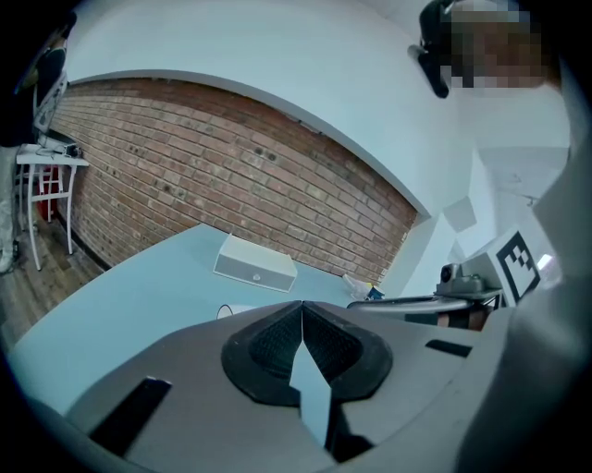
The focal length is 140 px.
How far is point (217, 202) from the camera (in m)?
0.608
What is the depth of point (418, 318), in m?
0.078
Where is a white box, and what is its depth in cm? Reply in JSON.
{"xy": [241, 260], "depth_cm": 36.3}
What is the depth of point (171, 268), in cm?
27.2
